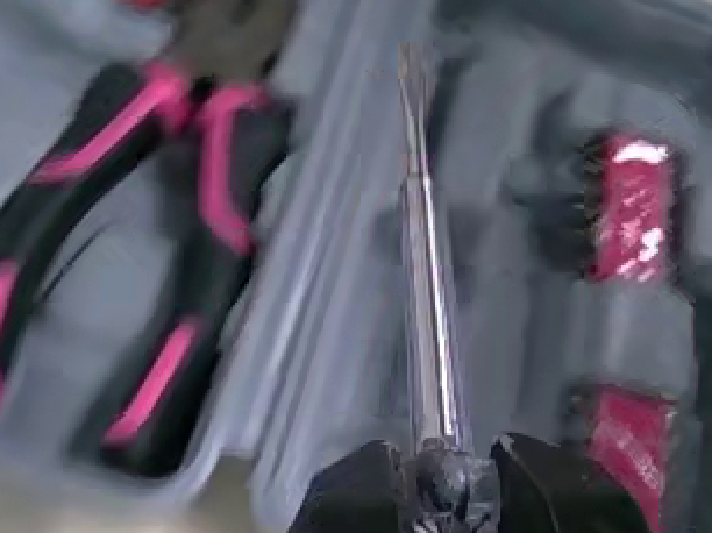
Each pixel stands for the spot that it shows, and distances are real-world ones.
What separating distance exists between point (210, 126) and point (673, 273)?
0.117m

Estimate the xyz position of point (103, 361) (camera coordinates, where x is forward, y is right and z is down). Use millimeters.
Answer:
(193, -53, 20)

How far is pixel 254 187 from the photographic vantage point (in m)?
0.214

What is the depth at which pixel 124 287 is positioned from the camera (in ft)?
0.668

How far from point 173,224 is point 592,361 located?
101mm

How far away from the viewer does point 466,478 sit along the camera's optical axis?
91 mm

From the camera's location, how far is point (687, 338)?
0.211 meters

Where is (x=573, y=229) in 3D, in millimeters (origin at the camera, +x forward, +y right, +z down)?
(234, 55, -9)

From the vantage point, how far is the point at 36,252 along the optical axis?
19.4 centimetres

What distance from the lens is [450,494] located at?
0.297 ft

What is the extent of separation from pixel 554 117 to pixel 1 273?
15.0cm

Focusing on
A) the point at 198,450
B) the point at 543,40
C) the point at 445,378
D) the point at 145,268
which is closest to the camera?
the point at 445,378

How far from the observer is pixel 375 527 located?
74 millimetres

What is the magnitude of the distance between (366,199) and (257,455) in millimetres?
71

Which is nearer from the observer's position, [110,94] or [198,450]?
[198,450]

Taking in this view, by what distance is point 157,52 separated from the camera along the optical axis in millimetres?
238

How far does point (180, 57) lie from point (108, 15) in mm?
24

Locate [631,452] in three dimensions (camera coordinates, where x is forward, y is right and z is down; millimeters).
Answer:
(193, 59, 40)

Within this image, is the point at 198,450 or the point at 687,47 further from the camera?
the point at 687,47

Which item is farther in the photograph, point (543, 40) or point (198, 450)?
point (543, 40)

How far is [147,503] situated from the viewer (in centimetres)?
16.6

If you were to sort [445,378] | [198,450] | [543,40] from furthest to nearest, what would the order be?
[543,40]
[198,450]
[445,378]
